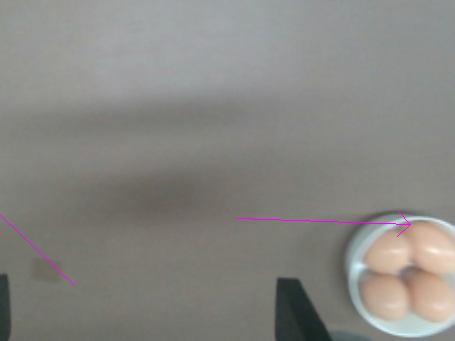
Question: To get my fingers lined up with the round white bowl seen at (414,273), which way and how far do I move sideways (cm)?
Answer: Right by 24.8 centimetres.

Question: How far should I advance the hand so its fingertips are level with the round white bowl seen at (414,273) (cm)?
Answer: Around 26.8 centimetres.

